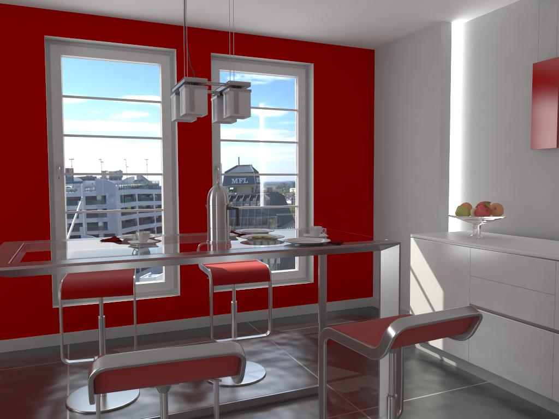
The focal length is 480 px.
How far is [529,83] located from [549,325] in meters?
1.79

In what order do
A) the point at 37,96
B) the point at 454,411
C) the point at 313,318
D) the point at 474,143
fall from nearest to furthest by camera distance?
the point at 454,411
the point at 37,96
the point at 474,143
the point at 313,318

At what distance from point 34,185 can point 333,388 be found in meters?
2.66

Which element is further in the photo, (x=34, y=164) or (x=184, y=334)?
(x=184, y=334)

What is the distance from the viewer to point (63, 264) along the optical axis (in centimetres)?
168

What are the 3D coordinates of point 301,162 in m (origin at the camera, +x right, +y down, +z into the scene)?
(0.22, -0.46, 4.71)

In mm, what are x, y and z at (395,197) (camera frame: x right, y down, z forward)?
(1105, -117, 4610)

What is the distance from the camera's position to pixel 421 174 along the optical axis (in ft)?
14.0

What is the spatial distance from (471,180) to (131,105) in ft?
9.53

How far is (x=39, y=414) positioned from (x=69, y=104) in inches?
92.3

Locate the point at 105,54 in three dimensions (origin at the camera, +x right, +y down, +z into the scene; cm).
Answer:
(-142, -127, 396)

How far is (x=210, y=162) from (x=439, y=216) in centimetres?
202

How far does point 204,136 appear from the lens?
421 cm

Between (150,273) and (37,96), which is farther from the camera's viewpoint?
(150,273)

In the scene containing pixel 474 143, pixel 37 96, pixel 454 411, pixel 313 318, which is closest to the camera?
pixel 454 411

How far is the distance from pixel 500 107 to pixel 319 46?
5.78 feet

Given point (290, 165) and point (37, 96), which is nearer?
point (37, 96)

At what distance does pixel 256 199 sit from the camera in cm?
457

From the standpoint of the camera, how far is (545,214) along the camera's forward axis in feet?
11.1

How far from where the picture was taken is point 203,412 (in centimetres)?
264

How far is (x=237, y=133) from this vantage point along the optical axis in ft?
14.6

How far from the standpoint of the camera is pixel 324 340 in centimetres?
182

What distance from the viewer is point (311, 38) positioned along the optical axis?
176 inches
